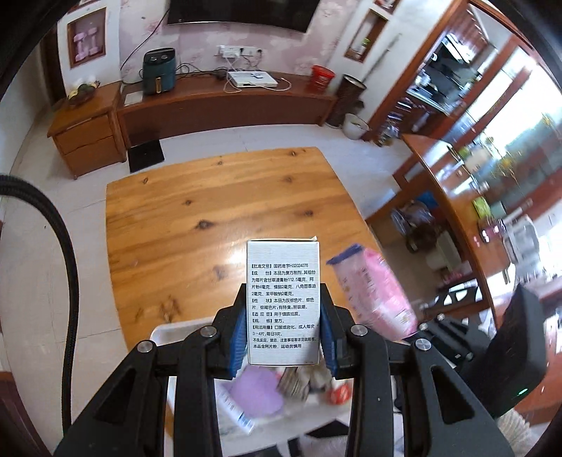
Operator: Would you say the green air fryer @ (159, 70) or the bin @ (169, 334) is farther from the camera?
Robot: The green air fryer.
Operator: Would you say the wooden table @ (211, 225) or the white medicine box @ (283, 299) is farther from the camera?
Robot: The wooden table.
Operator: What's the depth of the long wooden cabinet @ (225, 109) in this frame?
Robot: Approx. 1241 mm.
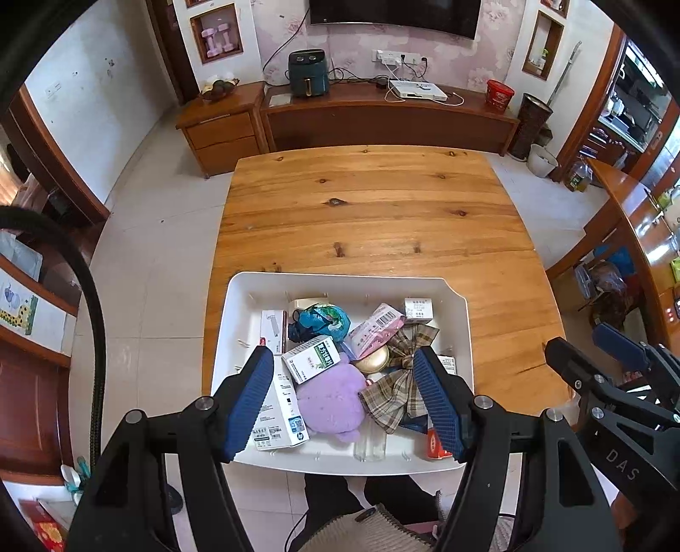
Operator: Would you say the wooden table @ (375, 204) or the green-and-white medicine box @ (313, 359) is farther from the camera?
Robot: The wooden table.
Operator: Would you say the purple plush toy @ (332, 400) or the pink barcoded packet @ (375, 329) is farther from the camera?
Robot: The pink barcoded packet.
Operator: What's the depth of the teal crumpled bag @ (322, 321) in this frame?
Robot: Approx. 313 mm.
